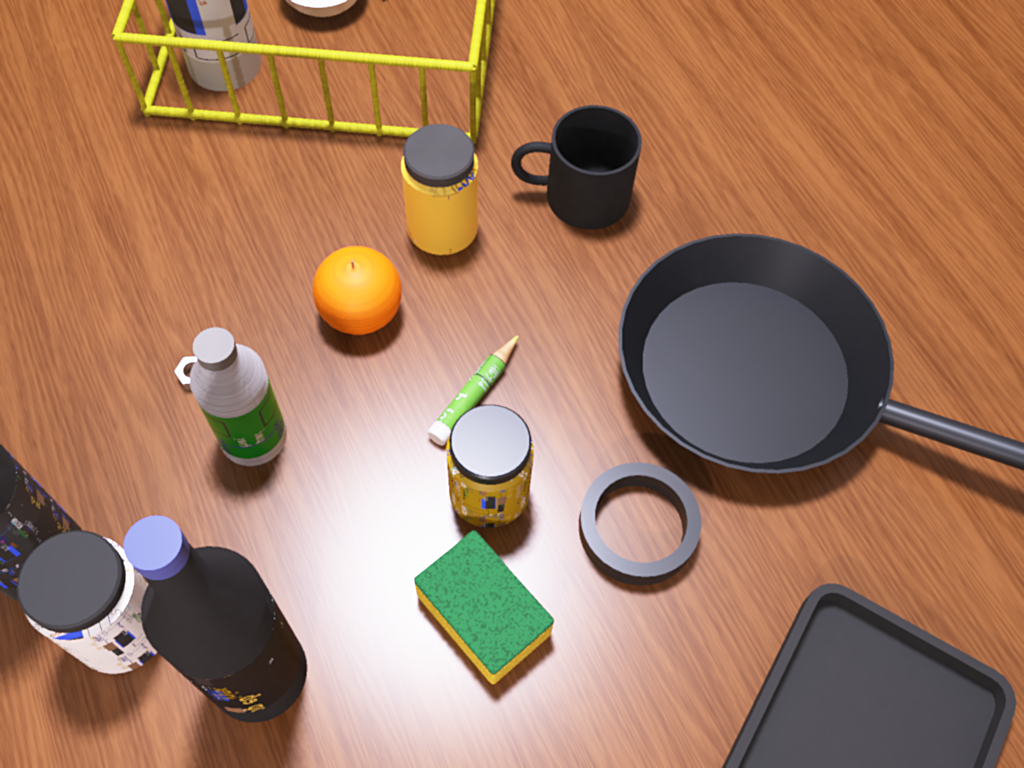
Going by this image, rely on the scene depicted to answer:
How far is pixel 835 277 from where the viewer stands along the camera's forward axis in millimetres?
961

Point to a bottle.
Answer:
(236,398)

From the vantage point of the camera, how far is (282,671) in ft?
2.426

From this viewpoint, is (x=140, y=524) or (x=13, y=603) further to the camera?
(x=13, y=603)

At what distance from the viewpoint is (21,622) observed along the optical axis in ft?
2.728

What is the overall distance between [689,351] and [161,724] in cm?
54.0

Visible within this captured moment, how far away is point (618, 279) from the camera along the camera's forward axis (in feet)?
3.279

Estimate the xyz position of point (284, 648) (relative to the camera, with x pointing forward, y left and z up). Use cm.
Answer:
(72.6, 15.7, -18.2)

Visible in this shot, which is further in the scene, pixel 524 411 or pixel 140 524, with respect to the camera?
pixel 524 411

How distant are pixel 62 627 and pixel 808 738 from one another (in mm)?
547

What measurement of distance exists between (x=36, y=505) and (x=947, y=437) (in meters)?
0.715

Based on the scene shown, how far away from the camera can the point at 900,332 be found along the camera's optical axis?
981 mm

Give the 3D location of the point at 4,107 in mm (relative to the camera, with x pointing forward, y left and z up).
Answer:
(1076, 518, 282)

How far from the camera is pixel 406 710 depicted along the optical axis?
2.653 feet

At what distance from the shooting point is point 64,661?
2.685ft

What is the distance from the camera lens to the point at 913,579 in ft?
2.852

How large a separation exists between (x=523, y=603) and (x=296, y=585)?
0.188 meters

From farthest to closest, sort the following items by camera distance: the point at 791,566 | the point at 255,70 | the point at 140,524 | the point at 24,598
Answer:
the point at 255,70, the point at 791,566, the point at 24,598, the point at 140,524

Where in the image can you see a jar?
(86,600)
